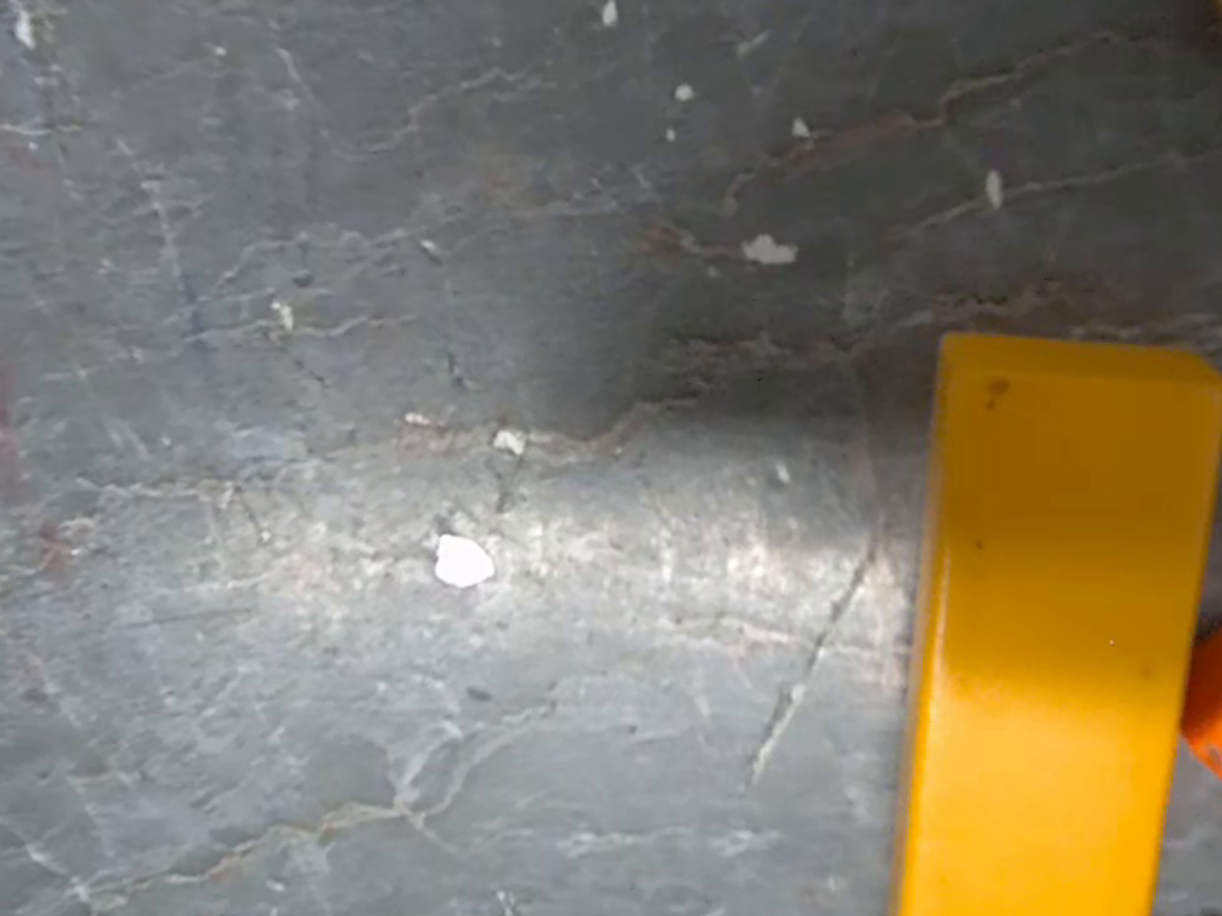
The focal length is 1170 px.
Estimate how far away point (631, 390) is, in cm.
14.5
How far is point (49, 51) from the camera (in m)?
0.142
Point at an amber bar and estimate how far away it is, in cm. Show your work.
Pixel: (1055, 732)
Edge pixels: (912, 720), (1177, 744)
Apparent size = √((1177 - 912)² + (744 - 720)²) = 266 px
True size ≈ 3.0 cm
Distance = focal length × true size / apparent size = 1170 × 3.0 / 266 = 13.2 cm
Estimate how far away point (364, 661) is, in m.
0.157
